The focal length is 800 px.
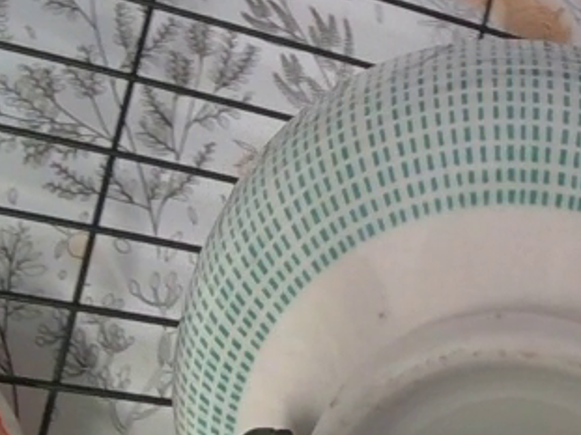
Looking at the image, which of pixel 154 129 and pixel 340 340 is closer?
pixel 340 340

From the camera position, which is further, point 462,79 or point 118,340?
point 118,340

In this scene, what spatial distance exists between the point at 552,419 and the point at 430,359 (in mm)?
14

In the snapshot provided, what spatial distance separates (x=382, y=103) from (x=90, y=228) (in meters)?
0.22

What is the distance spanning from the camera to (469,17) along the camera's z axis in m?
0.33

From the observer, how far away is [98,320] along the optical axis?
1.021 ft

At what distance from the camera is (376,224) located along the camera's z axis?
3.79 inches

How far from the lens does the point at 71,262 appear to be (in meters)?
0.31

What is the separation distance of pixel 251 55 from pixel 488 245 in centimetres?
23.8

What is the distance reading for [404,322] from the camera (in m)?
0.09

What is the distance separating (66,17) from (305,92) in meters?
0.09

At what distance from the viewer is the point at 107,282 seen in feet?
1.02

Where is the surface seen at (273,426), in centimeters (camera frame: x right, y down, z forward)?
(-0.1, 2.5, 10.0)

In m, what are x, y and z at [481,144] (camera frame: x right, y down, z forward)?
(0.023, -0.009, 0.096)

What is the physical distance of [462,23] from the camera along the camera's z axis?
32.4 cm

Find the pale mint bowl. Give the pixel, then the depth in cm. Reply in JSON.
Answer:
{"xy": [509, 180], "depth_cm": 9.3}

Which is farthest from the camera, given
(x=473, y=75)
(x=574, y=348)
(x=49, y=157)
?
(x=49, y=157)

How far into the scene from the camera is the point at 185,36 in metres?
0.32
